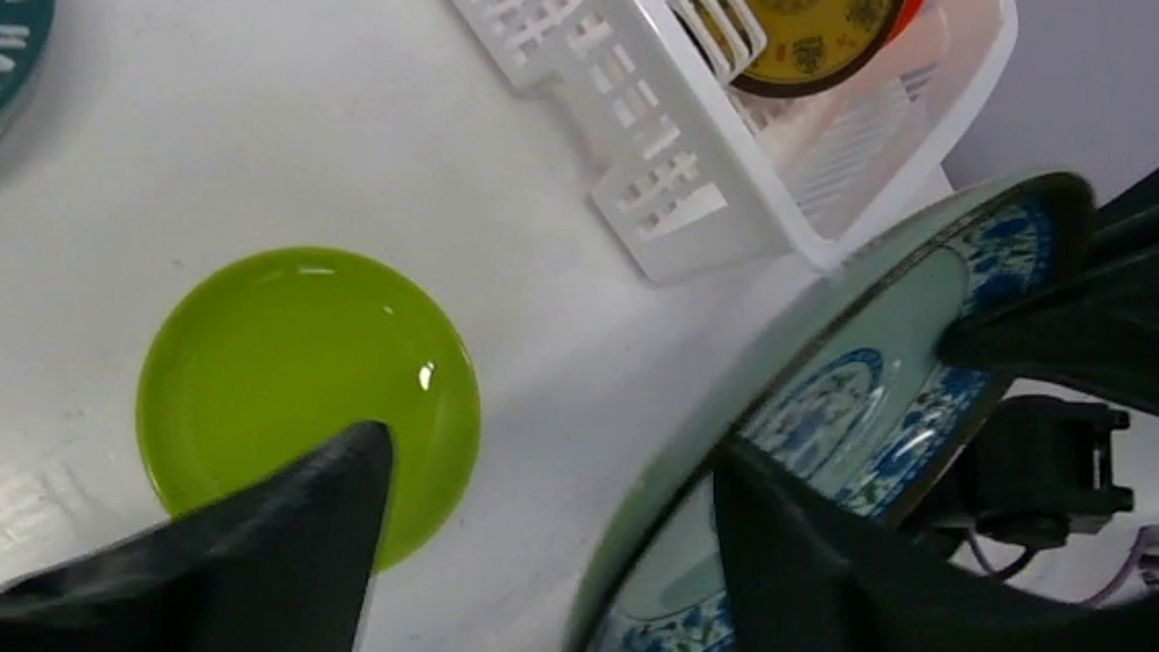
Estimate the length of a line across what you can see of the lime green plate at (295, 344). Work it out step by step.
Physical size ≈ 14.8 cm
Edges: (150, 355), (477, 439)
Size in pixels = √((477 - 150)² + (439 - 355)²) = 338 px
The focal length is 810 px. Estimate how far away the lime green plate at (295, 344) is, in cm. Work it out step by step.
Distance = focal length × physical size / size in pixels = 810 × 14.8 / 338 = 35.5 cm
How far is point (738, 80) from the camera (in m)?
0.541
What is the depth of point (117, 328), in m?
0.335
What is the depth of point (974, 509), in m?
0.498
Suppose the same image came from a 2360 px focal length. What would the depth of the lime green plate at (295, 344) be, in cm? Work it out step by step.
Distance = focal length × physical size / size in pixels = 2360 × 14.8 / 338 = 103.3 cm
